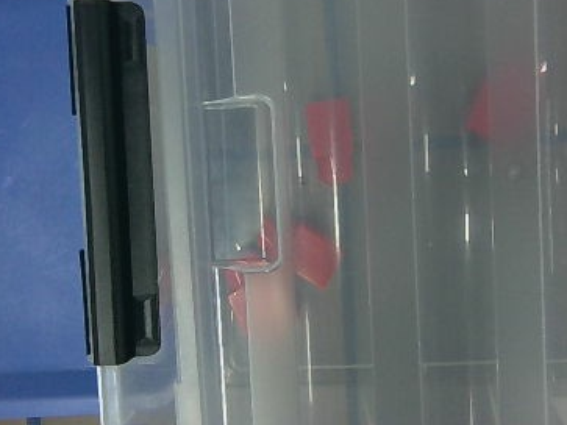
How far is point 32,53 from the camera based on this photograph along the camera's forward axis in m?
0.518

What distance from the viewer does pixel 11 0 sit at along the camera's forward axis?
514 mm

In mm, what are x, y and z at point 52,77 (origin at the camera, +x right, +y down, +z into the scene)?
(-164, -96, 519)

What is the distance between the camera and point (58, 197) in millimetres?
530

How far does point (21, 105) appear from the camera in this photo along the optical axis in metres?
0.523

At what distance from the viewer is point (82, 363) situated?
0.545 m

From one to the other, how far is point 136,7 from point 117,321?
0.150 meters

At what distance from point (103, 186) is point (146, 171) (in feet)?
0.070

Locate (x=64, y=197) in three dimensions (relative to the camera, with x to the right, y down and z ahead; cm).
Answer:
(-15.8, -1.1, 53.0)

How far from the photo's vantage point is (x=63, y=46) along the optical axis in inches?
20.29

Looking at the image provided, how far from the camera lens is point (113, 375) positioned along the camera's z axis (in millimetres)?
356

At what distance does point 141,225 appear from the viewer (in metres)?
0.355

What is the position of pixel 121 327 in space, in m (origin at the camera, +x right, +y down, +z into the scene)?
(-0.077, 0.055, 0.352)

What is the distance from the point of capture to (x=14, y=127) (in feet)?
1.724
